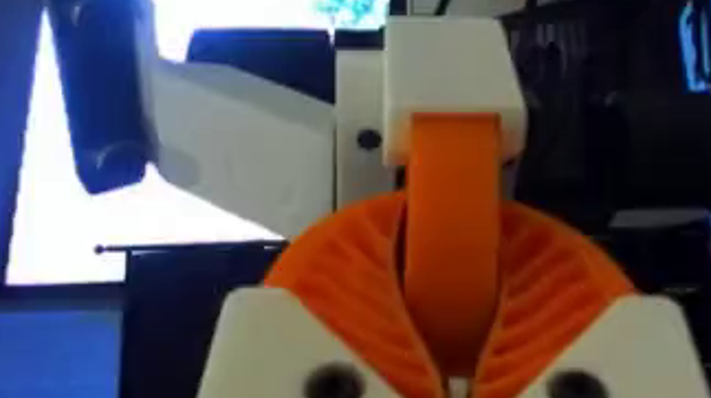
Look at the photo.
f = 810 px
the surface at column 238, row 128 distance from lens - 289 mm.
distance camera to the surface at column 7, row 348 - 2365 mm.
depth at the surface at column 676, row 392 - 110 mm.
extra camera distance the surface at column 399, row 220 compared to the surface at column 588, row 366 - 32 mm.
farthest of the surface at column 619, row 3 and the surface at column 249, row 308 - The surface at column 619, row 3.
